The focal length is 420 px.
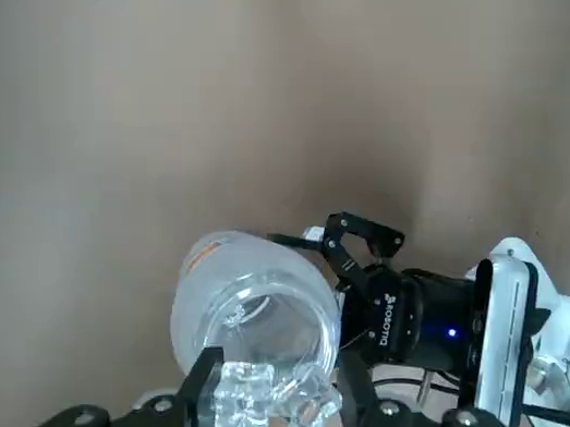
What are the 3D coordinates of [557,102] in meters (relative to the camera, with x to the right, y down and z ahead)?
(0.340, -0.139, 0.514)

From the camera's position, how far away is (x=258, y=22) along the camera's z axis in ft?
1.397

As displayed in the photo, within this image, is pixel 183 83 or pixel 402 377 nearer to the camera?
pixel 183 83

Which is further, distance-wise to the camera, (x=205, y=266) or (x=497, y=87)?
(x=497, y=87)

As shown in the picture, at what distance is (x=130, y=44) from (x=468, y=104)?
36.3 centimetres

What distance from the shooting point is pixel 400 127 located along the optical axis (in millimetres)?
461

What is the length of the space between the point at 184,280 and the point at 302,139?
0.213m

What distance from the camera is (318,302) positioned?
21.3 centimetres

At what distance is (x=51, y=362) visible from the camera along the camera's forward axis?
0.373m

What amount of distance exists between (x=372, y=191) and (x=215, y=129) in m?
0.174

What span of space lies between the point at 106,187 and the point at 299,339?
25.9cm

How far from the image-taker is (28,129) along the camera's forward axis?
376 mm

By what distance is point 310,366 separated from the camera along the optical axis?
0.534 feet

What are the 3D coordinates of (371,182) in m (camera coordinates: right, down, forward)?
(0.092, -0.033, 0.451)

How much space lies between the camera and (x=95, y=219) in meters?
0.386

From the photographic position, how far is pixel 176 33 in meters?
0.407

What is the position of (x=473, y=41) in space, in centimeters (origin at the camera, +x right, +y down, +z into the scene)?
(21.9, -19.9, 48.6)

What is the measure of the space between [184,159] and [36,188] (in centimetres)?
12.8

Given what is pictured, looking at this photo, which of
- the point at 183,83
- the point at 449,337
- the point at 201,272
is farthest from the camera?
the point at 183,83

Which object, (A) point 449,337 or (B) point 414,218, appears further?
(B) point 414,218

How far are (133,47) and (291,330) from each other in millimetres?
314

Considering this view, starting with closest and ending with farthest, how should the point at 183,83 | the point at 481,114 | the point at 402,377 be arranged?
1. the point at 183,83
2. the point at 402,377
3. the point at 481,114

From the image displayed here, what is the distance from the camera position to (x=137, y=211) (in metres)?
0.394
